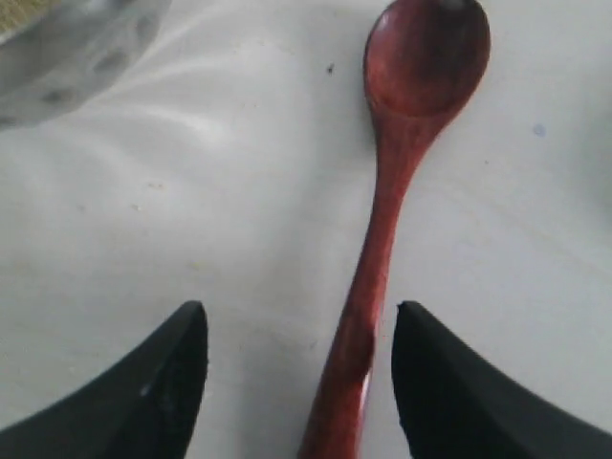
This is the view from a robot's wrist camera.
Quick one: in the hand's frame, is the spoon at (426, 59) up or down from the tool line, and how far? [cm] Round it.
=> 6 centimeters up
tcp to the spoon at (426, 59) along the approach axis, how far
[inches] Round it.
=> Roughly 3 inches
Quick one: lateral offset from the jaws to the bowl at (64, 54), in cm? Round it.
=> 7 centimeters to the left
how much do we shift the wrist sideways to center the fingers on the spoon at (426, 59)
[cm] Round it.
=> 4 centimeters to the right
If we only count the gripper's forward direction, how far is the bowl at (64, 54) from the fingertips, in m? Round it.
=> Roughly 0.04 meters
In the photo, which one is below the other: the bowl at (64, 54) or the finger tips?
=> The finger tips
